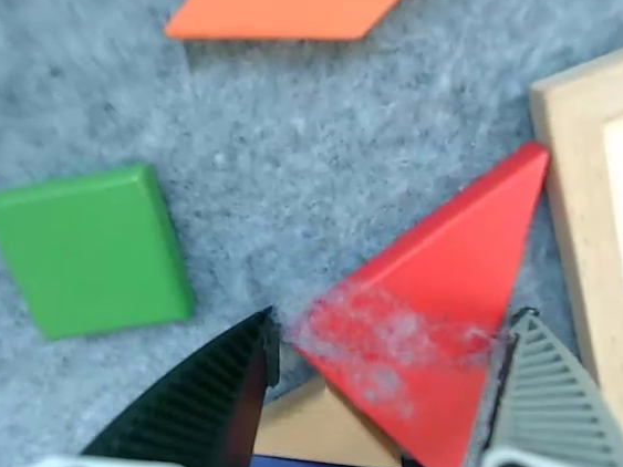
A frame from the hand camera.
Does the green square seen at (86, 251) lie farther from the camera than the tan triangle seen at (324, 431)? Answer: No.
